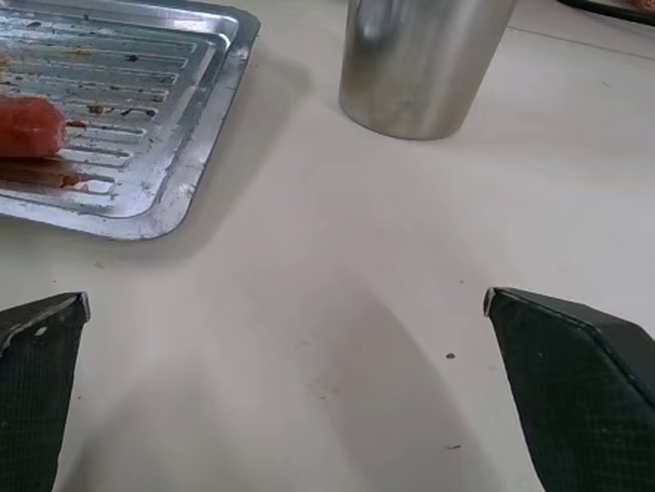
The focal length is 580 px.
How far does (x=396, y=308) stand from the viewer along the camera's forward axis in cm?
14.7

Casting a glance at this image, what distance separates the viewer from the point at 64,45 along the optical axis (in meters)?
0.221

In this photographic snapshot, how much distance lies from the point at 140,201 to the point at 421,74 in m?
0.107

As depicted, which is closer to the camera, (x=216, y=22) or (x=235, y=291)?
(x=235, y=291)

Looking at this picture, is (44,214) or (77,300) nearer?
(77,300)

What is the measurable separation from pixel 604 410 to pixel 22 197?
14.1cm

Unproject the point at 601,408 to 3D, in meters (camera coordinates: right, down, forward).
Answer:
(0.034, 0.020, 0.074)

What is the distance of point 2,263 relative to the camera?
13.9cm

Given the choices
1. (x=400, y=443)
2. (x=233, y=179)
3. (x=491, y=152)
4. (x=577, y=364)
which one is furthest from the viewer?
(x=491, y=152)

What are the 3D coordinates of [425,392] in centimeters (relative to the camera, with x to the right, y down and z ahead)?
(2.1, 3.1, 12.7)

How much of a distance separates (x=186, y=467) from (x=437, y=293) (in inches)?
3.09

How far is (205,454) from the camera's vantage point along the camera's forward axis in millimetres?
107

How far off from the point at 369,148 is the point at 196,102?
0.207 ft

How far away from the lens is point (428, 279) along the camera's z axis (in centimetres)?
15.7

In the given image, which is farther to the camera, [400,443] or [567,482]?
[400,443]

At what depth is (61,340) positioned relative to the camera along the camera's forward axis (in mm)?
86

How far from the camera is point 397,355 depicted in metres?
0.134

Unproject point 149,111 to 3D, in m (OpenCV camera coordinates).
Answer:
(-0.061, -0.046, 0.198)

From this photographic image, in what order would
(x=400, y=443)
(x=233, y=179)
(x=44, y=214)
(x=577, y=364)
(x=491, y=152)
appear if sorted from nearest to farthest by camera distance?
(x=577, y=364), (x=400, y=443), (x=44, y=214), (x=233, y=179), (x=491, y=152)

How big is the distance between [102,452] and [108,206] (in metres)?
0.077

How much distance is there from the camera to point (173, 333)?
0.129 metres

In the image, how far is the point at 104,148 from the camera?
0.182m
